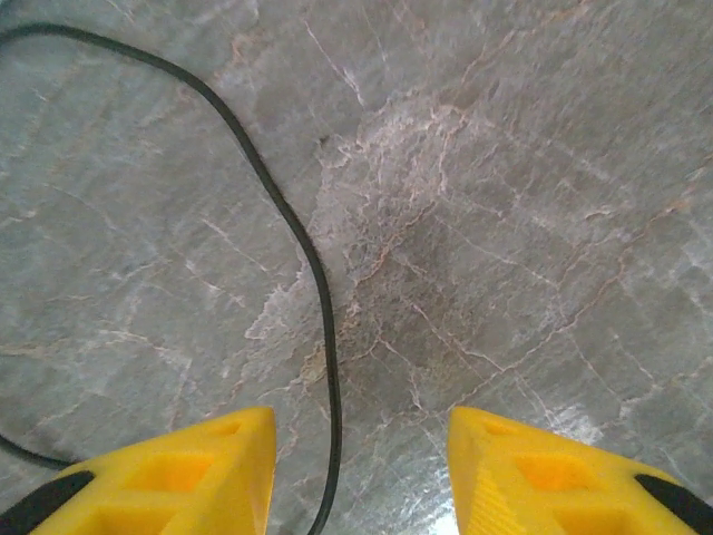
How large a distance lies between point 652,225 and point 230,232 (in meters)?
0.128

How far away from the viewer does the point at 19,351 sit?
148 millimetres

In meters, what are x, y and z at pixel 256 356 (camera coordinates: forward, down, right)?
(0.141, 0.030, -0.034)

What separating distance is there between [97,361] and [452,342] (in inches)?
4.66

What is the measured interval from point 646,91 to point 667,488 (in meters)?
0.111

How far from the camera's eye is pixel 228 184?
13.8 cm

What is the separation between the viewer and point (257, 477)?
0.080 metres

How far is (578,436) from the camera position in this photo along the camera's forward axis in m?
0.133

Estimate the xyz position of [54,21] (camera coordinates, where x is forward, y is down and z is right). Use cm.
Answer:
(14.0, -7.9, -10.0)

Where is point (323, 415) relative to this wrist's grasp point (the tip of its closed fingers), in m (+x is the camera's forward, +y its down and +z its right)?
(0.046, 0.013, -0.012)

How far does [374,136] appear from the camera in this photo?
13.3 cm

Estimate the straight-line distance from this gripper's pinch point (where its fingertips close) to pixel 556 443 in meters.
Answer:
0.039

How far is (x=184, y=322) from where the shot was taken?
0.142 metres

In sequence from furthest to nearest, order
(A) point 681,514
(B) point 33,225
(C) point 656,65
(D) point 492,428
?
(B) point 33,225
(C) point 656,65
(D) point 492,428
(A) point 681,514

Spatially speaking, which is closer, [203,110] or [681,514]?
[681,514]

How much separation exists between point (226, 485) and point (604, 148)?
0.130 metres

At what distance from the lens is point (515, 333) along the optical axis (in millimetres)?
133

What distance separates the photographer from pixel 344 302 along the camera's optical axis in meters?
0.137

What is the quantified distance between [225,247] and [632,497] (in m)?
0.120

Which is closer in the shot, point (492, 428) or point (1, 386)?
point (492, 428)

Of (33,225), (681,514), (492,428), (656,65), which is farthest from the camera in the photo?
(33,225)

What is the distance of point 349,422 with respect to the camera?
0.139m

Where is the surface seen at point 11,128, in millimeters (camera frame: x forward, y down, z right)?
(144, -45, -117)

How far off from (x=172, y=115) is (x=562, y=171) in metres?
0.122

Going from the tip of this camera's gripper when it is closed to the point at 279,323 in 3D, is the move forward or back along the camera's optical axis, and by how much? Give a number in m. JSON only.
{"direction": "forward", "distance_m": 0.046}

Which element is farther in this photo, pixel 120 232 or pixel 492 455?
pixel 120 232

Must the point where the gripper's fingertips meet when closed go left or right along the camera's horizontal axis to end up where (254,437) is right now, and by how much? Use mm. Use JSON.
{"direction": "left", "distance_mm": 19}
